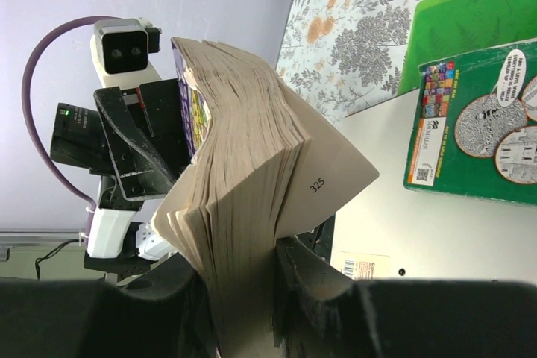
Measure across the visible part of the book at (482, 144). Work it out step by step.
True size ≈ 13.0 cm
Edges: (482, 49), (482, 198)
Apparent size = 198 - 49 = 149 px
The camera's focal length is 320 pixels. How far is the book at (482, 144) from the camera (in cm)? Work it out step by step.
Distance = focal length * true size / apparent size = 320 * 13.0 / 149 = 27.9 cm
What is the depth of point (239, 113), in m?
0.115
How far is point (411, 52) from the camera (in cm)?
39.5
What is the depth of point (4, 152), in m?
0.695
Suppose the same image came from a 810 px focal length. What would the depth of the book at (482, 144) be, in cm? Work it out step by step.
Distance = focal length * true size / apparent size = 810 * 13.0 / 149 = 70.7 cm
